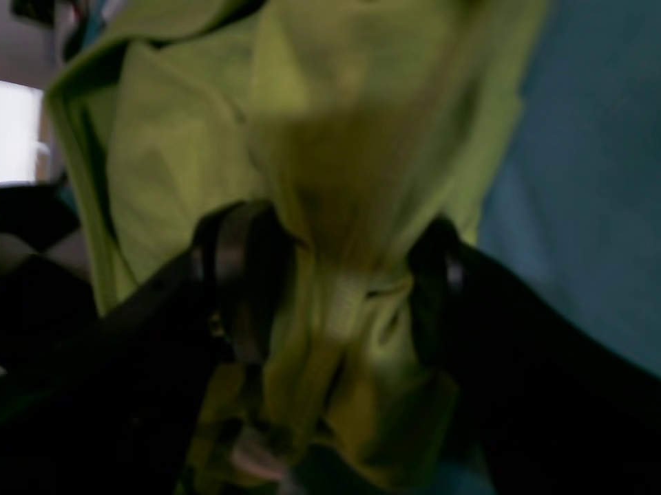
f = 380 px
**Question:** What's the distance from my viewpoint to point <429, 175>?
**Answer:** approx. 0.085 meters

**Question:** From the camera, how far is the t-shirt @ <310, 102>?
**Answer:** approx. 0.092 meters

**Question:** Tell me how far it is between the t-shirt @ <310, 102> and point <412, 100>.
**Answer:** approx. 0.025 meters

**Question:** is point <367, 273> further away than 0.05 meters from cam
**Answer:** yes

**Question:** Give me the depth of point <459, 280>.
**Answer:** approx. 0.079 meters

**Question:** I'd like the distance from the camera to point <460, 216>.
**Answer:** approx. 0.089 meters

